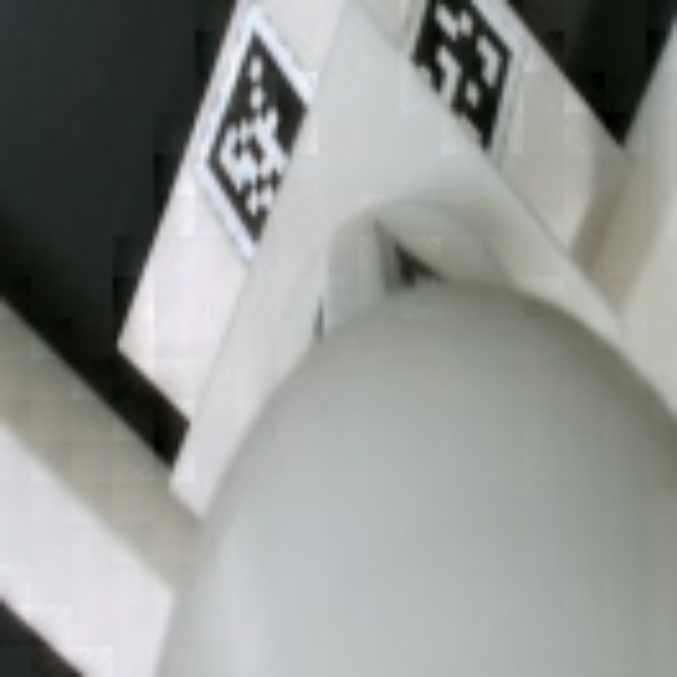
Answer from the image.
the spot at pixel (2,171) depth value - 0.19 m
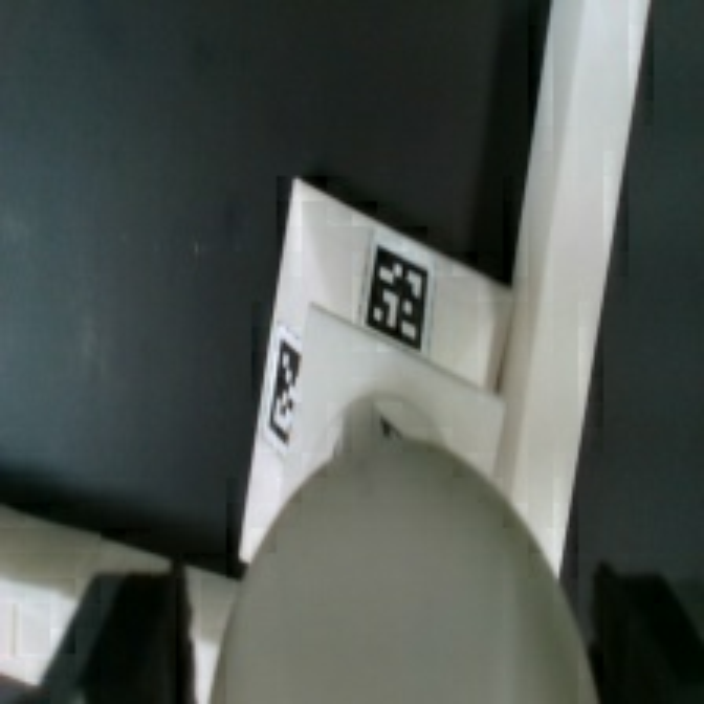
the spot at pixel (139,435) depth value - 0.20 m
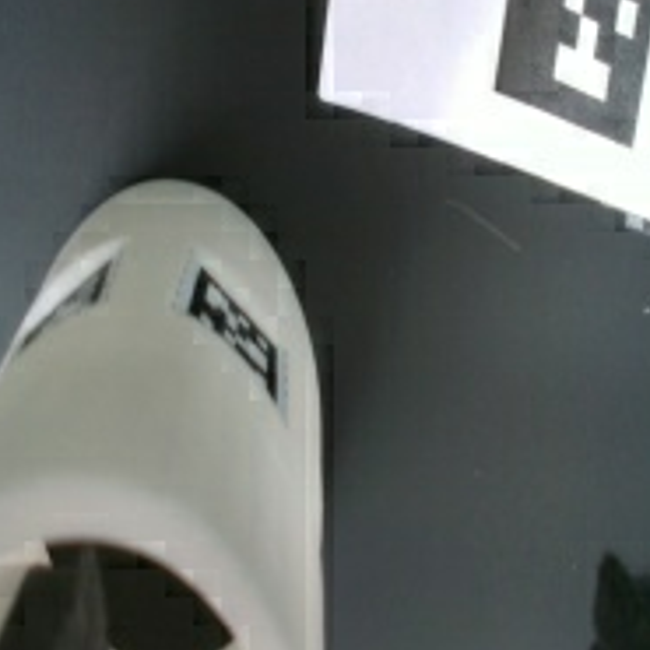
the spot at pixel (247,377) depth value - 0.10 m
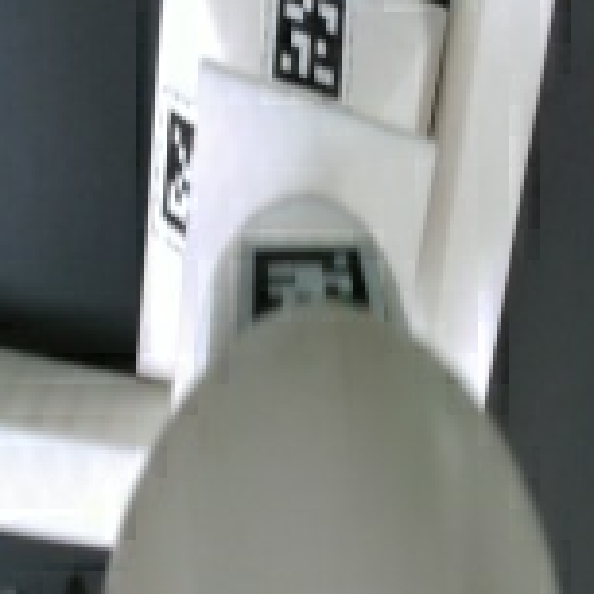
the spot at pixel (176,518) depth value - 0.07 m
